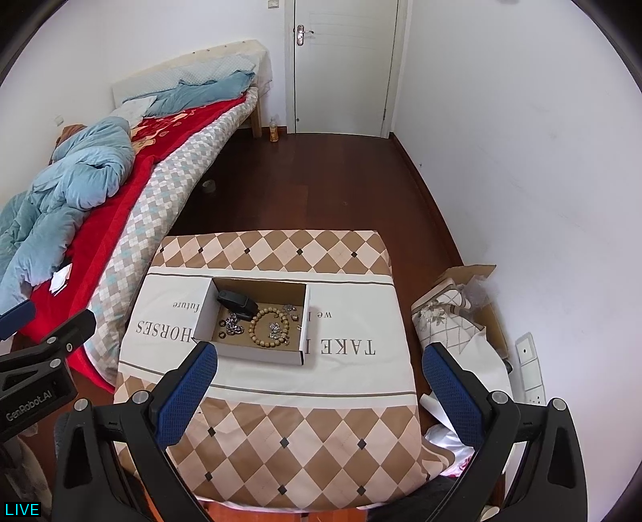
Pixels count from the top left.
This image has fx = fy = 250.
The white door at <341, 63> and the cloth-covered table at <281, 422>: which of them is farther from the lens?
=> the white door
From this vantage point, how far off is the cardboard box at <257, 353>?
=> 36.1 centimetres
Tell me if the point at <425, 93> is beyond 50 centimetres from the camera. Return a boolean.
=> true
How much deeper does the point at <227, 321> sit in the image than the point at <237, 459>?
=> 13.6 centimetres
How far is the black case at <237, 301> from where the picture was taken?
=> 41.2 centimetres
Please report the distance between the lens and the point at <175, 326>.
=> 42.7 centimetres
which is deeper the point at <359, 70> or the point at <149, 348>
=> the point at <359, 70>
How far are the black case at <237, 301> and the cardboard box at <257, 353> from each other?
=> 10.1 centimetres
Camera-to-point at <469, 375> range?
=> 7.7 centimetres
